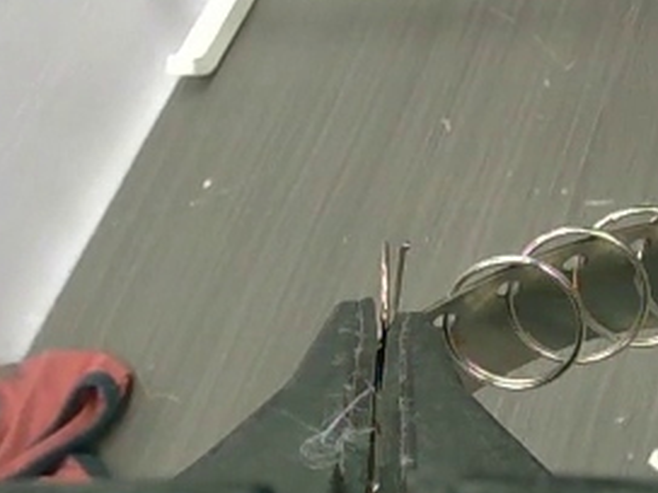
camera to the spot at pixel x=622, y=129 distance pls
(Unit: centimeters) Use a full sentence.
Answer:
The camera sees the spot at pixel x=622, y=129 at a depth of 54.1 centimeters.
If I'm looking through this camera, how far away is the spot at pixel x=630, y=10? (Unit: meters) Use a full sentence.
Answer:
The spot at pixel x=630, y=10 lies at roughly 0.582 meters from the camera.
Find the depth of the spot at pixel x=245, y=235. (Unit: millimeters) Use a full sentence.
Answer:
Looking through the camera, the spot at pixel x=245, y=235 is about 685 millimeters away.
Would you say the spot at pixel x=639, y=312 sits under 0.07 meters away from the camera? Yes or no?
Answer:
no
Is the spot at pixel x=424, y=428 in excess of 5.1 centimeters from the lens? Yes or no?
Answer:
yes
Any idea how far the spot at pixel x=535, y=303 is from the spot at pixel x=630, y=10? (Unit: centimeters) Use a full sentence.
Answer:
As the crow flies, the spot at pixel x=535, y=303 to the spot at pixel x=630, y=10 is 48.9 centimeters.
